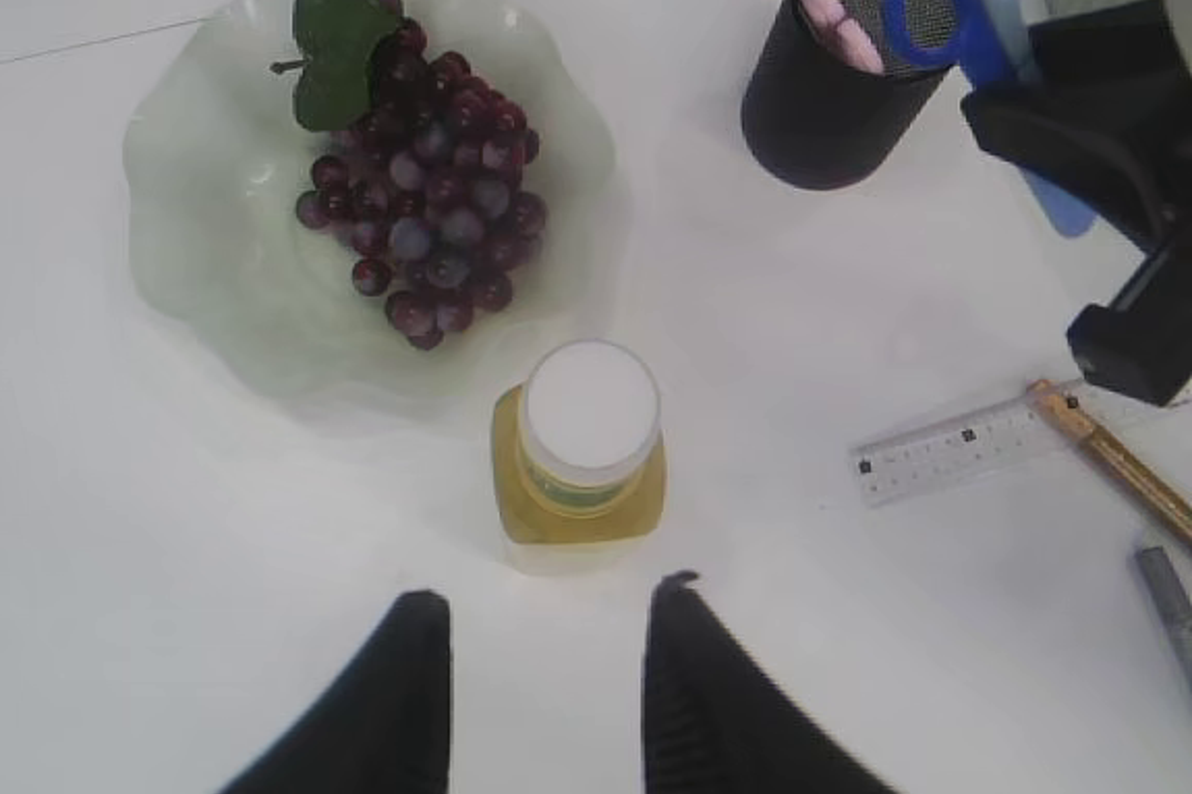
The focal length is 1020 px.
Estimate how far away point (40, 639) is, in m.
0.471
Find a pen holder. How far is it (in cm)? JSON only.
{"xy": [826, 119], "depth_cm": 46.0}
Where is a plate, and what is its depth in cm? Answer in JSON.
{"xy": [218, 154], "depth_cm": 49.5}
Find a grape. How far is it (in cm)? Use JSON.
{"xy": [370, 272], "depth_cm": 47.4}
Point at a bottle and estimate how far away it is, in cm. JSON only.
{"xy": [577, 434], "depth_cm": 27.9}
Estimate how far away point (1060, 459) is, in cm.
48.7
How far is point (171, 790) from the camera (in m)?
0.454
